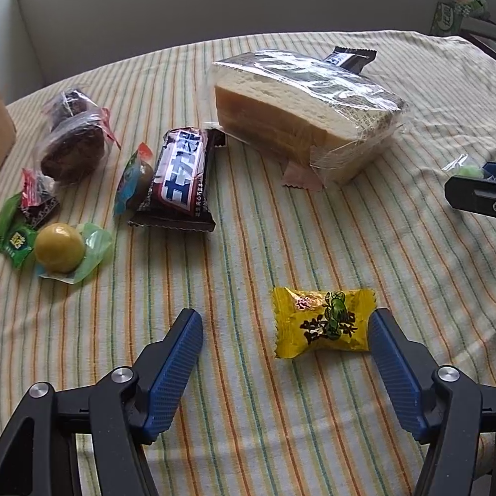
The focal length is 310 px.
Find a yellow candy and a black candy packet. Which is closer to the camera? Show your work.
Yellow candy: at (311, 319), depth ≈ 11.0 cm
Black candy packet: at (350, 60), depth ≈ 22.1 cm
Depths: 11.0 < 22.1
Answer: yellow candy
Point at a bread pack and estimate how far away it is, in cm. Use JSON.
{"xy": [297, 108], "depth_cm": 15.1}
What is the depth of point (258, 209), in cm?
14.9
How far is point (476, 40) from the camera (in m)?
0.55
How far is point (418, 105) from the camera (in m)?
0.22
